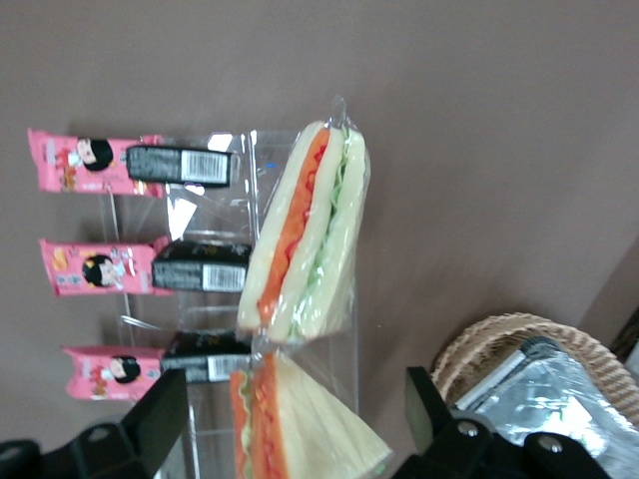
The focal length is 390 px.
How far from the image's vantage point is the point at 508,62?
0.42m

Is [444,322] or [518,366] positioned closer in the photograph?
[518,366]

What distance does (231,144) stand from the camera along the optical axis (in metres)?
0.41

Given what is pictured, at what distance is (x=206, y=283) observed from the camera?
0.30 metres

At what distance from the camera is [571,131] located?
445 mm

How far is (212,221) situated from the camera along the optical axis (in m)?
0.43

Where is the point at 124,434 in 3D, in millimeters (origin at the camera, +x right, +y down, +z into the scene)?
(-55, 53, 104)

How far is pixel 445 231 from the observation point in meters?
0.46

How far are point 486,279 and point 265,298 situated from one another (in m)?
0.36

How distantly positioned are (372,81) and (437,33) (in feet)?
0.28

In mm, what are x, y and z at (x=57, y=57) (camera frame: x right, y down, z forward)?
(-268, -184, 384)

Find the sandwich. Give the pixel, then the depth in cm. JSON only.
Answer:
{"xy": [305, 235], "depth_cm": 21.9}

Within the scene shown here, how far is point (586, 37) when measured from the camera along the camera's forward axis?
1.392 feet

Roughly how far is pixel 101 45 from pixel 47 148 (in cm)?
12.7

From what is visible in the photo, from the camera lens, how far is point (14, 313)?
1.418 feet

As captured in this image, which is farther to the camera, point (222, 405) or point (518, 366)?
point (222, 405)

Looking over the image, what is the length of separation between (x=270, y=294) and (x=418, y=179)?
292mm
